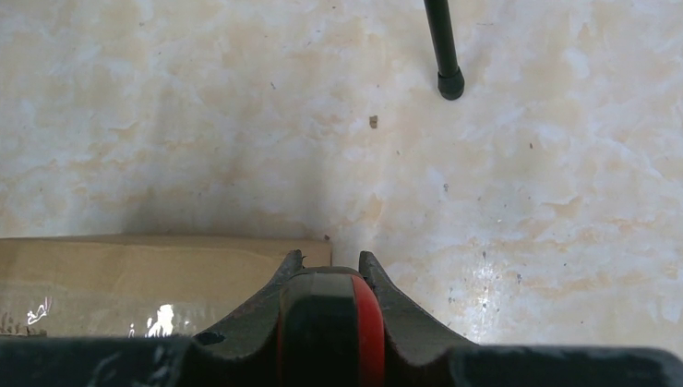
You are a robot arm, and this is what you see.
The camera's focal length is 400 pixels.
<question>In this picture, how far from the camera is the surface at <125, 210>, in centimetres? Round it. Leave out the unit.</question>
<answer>33</answer>
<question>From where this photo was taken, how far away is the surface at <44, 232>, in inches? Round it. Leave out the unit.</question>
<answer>13</answer>
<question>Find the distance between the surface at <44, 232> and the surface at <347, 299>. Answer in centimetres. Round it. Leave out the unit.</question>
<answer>36</answer>
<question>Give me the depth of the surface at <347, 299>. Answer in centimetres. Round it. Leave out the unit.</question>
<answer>8</answer>
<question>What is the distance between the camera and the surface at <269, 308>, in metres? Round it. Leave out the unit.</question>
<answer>0.09</answer>
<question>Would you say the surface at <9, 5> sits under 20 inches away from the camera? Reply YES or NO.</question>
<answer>YES</answer>
